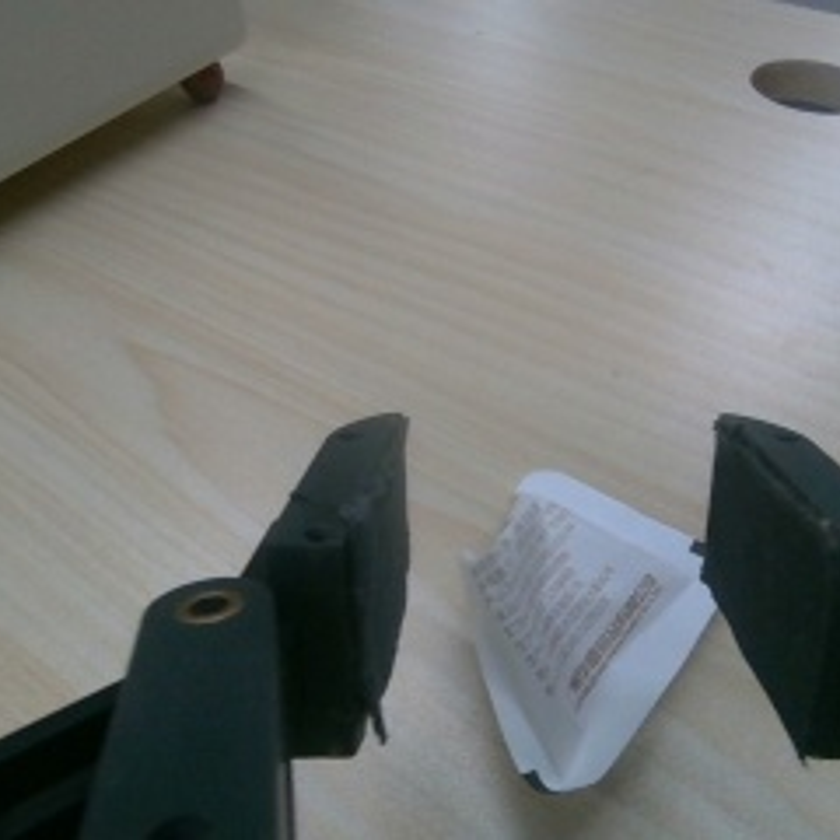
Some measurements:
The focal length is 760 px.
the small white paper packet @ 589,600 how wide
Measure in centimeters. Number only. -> 4.5
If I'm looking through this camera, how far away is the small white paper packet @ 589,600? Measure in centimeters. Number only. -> 14.6
